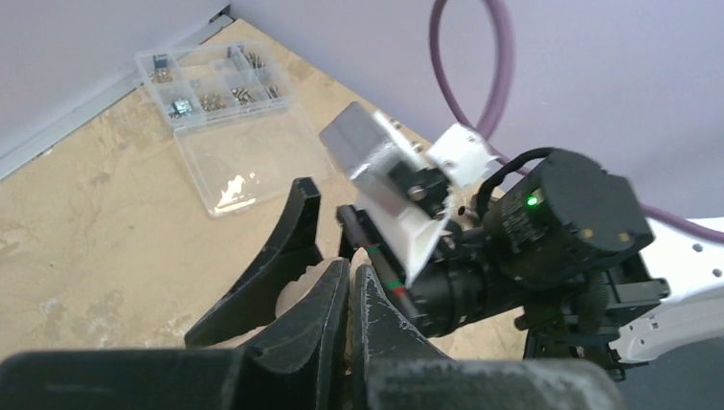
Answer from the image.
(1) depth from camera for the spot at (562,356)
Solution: 25.4 cm, roughly.
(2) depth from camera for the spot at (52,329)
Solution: 43.0 cm, roughly.
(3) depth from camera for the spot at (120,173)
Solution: 53.7 cm, roughly.
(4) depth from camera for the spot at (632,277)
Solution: 23.5 cm, roughly.
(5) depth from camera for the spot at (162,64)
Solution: 63.2 cm, roughly.
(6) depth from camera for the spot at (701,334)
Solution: 41.2 cm, roughly.
